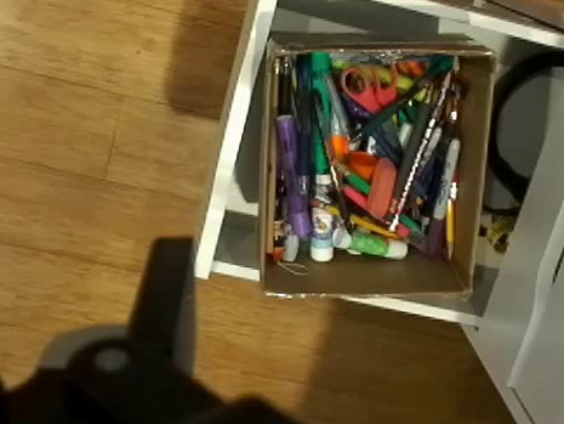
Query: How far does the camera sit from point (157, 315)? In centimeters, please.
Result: In camera coordinates, point (157, 315) has a depth of 13.1 cm.
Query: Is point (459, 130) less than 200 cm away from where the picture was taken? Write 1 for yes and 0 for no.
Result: 1
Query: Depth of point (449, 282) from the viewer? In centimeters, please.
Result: The camera sees point (449, 282) at a depth of 87.8 cm.
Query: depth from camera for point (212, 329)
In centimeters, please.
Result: Relative to the camera, point (212, 329) sits at a depth of 148.5 cm.
